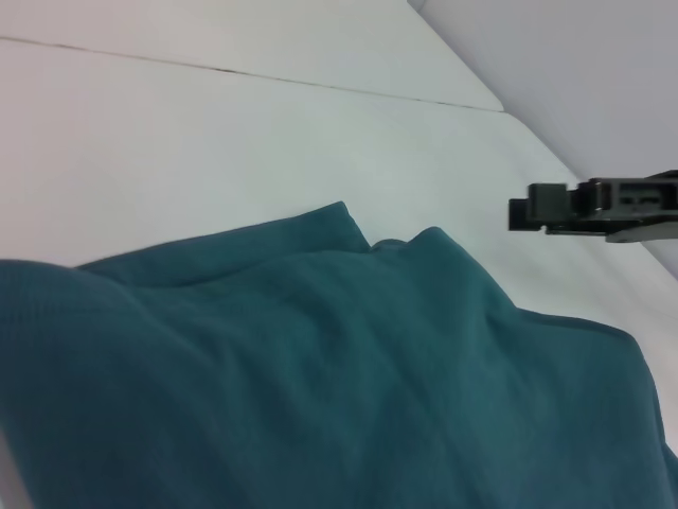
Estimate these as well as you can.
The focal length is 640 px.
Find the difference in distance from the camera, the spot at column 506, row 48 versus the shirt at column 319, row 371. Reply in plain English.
The spot at column 506, row 48 sits deeper in the scene than the shirt at column 319, row 371, by 57.0 cm.

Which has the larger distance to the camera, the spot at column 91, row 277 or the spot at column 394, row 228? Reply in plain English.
Ranking the spot at column 91, row 277 and the spot at column 394, row 228 by depth, the farther comes out as the spot at column 394, row 228.

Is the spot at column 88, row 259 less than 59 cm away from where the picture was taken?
yes

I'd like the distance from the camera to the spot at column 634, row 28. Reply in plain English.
The photo places the spot at column 634, row 28 at a depth of 71.0 cm.

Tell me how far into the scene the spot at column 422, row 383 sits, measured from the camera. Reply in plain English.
From the lens, the spot at column 422, row 383 is about 25.2 cm away.

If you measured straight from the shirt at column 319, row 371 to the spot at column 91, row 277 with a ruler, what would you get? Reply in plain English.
The distance of the shirt at column 319, row 371 from the spot at column 91, row 277 is about 8.3 cm.

